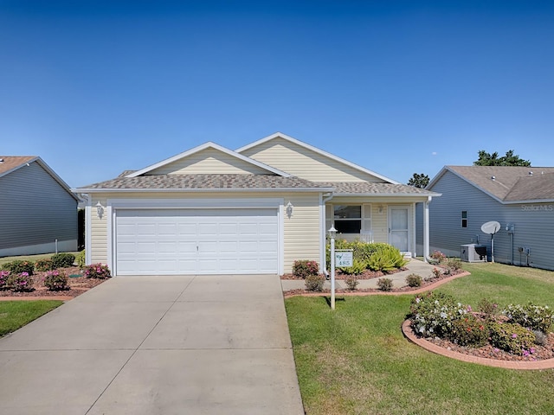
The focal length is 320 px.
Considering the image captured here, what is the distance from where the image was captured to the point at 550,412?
3410mm

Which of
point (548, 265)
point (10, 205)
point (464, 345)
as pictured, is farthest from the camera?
point (10, 205)

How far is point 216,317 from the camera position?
6.61 meters

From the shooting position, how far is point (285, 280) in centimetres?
1009

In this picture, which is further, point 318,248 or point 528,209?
point 528,209

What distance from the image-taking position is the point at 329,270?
434 inches

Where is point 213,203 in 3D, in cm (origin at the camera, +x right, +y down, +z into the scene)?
(-218, -13, 1083)

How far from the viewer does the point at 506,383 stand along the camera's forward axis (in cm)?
397

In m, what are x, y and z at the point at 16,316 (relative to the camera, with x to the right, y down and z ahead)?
(-5.54, 2.31, 6.72)

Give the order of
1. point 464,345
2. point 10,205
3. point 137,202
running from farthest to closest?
point 10,205, point 137,202, point 464,345

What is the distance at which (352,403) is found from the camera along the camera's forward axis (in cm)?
358

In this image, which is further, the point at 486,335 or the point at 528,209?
the point at 528,209

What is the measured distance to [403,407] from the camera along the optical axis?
3.49m

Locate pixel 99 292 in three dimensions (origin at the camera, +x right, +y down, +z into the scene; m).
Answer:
(-4.92, 2.36, 8.73)

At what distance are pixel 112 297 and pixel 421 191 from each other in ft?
42.4

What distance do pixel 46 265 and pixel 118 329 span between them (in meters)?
8.36

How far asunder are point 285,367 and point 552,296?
26.6 feet

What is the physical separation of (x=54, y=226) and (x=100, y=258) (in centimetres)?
1540

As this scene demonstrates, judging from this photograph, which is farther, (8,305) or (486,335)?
(8,305)

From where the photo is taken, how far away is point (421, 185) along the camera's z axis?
6394cm

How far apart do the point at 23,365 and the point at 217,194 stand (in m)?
7.00

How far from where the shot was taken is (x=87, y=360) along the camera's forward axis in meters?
4.73

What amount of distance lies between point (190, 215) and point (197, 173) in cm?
240
